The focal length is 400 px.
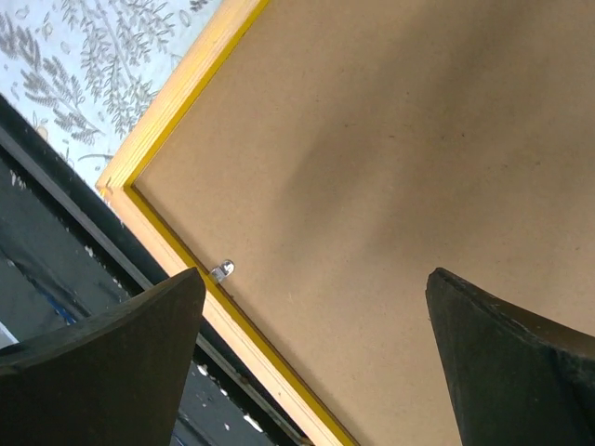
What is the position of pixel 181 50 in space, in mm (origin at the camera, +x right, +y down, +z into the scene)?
(-64, -96, 228)

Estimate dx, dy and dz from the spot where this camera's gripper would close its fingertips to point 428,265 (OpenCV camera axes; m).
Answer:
(0.059, 0.001, 0.050)

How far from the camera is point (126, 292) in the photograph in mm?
282

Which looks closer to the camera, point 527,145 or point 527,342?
point 527,342

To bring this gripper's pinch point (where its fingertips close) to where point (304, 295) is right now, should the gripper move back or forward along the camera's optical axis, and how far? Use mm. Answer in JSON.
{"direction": "forward", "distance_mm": 75}

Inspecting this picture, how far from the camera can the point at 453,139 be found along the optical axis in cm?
18.3

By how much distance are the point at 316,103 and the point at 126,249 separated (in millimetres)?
165

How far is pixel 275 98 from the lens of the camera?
20.7 centimetres

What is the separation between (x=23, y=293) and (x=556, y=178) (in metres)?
0.364

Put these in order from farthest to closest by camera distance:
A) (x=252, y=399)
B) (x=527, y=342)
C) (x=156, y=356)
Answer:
(x=252, y=399), (x=156, y=356), (x=527, y=342)

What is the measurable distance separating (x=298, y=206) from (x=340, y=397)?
0.112 metres

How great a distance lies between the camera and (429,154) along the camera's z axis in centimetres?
18.8

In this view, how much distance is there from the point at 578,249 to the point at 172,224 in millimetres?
212

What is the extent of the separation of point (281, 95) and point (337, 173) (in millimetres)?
49

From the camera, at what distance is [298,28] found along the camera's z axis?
7.73 inches

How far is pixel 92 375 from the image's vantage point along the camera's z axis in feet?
0.256

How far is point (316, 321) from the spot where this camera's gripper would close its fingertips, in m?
0.084

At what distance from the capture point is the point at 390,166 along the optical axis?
0.641 feet

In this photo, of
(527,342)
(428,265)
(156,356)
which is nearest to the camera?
(527,342)

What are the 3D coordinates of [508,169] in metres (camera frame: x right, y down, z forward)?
(0.096, -0.024, 0.178)

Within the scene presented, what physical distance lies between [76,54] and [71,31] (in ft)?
0.045

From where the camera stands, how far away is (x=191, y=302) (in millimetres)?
136

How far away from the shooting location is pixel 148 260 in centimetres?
27.2

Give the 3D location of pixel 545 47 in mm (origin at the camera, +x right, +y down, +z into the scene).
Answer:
(104, -74, 164)

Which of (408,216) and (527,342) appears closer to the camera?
(527,342)

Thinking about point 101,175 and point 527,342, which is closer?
point 527,342

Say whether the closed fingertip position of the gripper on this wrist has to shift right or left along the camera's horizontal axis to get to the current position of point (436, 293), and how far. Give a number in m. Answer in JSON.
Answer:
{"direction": "right", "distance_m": 0.041}
